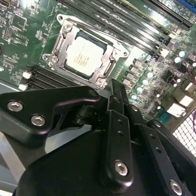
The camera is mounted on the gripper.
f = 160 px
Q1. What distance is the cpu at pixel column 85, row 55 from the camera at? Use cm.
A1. 21.9 cm

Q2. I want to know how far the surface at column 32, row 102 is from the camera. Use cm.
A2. 7.9 cm

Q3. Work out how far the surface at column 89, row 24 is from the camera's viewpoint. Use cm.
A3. 20.6 cm

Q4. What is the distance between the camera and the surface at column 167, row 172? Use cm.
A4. 6.9 cm

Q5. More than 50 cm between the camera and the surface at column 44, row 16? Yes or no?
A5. No

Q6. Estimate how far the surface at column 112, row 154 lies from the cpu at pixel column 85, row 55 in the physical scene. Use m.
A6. 0.174 m

